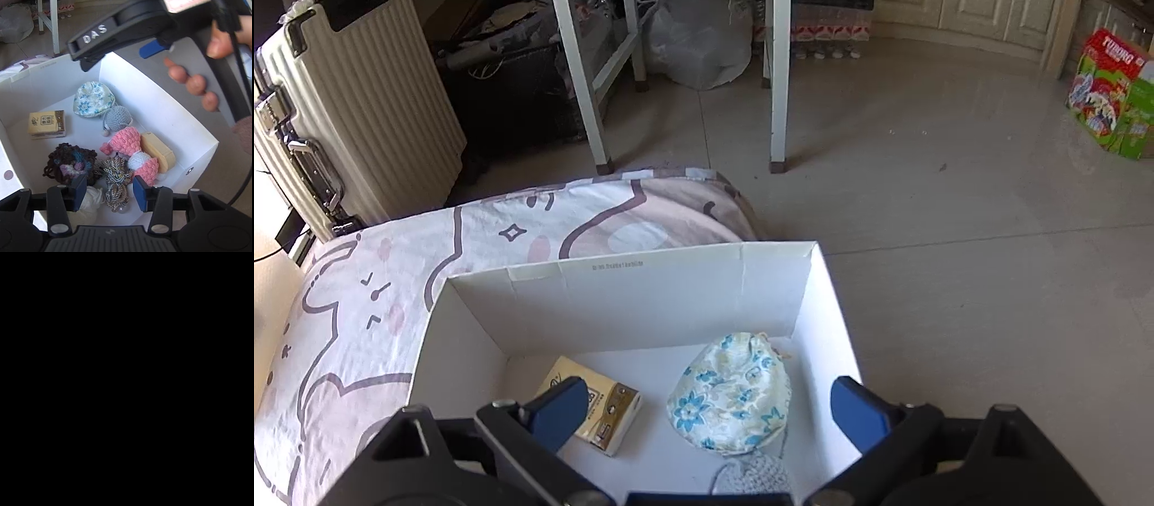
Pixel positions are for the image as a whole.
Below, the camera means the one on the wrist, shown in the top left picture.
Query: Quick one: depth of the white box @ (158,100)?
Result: ~31.1 cm
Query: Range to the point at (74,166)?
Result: ~25.0 cm
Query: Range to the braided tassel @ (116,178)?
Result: ~25.6 cm
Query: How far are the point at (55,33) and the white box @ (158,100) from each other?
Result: ~63.1 cm
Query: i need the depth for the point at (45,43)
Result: ~83.6 cm
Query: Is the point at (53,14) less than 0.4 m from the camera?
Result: Nope
